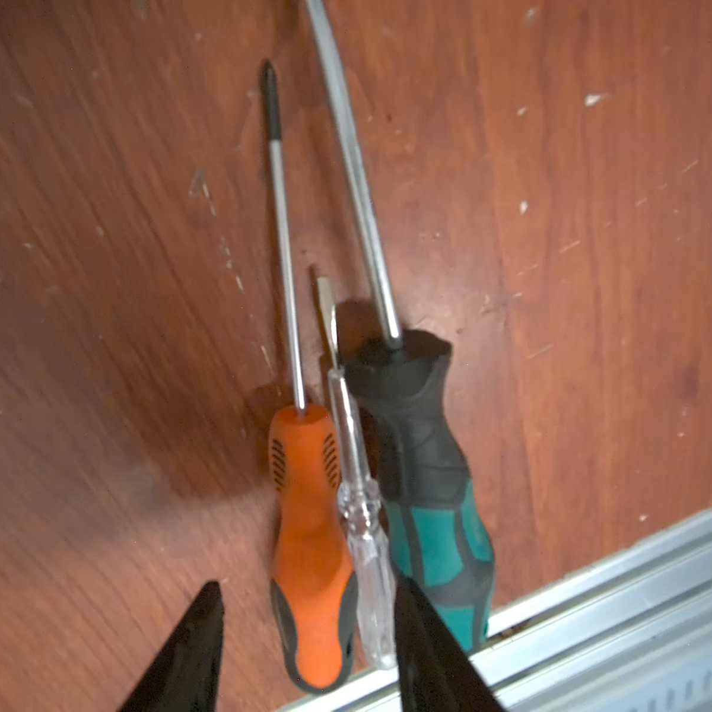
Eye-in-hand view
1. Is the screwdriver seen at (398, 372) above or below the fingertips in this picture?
above
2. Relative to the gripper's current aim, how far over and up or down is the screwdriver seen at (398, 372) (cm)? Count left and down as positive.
(-2.0, -4.3)
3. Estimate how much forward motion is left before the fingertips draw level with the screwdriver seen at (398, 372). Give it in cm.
2.0
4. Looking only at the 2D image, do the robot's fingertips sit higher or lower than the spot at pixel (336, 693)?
higher
